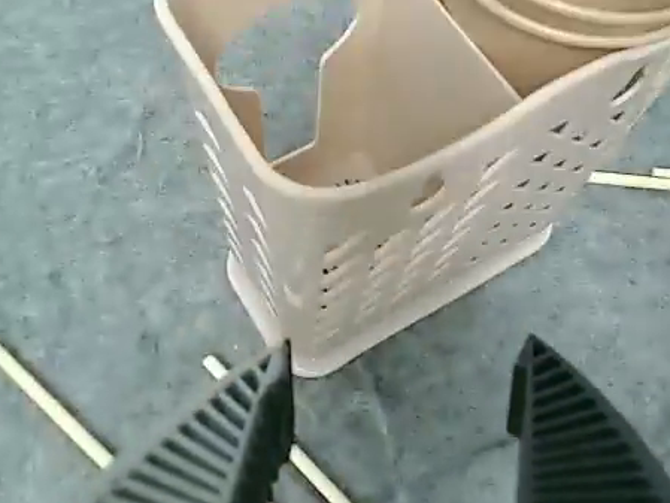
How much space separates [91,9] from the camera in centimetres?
34.2

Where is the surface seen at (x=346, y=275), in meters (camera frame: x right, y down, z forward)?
(0.003, 0.006, 0.181)

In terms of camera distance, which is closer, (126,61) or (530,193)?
(530,193)

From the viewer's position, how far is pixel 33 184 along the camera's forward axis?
0.995 feet

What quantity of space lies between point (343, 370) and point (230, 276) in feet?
0.201

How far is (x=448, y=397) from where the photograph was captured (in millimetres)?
265

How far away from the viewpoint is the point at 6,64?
0.329m

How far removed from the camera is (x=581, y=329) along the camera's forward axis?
27.7 cm

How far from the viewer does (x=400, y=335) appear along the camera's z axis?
27.5cm

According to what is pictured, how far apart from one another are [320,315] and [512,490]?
10.9 centimetres

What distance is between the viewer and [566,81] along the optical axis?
0.485 ft

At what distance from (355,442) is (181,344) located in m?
0.080

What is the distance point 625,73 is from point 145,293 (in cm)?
20.2

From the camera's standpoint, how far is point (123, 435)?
0.853ft

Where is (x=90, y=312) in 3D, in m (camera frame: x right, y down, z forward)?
(-0.100, 0.025, 0.279)

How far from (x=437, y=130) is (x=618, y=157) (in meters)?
0.134

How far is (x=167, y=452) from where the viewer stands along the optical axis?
0.316ft

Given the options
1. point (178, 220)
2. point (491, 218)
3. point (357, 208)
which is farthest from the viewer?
point (178, 220)

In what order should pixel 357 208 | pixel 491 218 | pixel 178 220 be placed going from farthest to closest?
pixel 178 220 → pixel 491 218 → pixel 357 208

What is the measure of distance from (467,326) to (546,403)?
0.567 feet

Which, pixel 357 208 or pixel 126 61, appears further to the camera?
pixel 126 61

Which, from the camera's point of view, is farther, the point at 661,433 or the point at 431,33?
the point at 661,433

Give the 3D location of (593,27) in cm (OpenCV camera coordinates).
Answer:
(5.9, -5.1, 15.3)
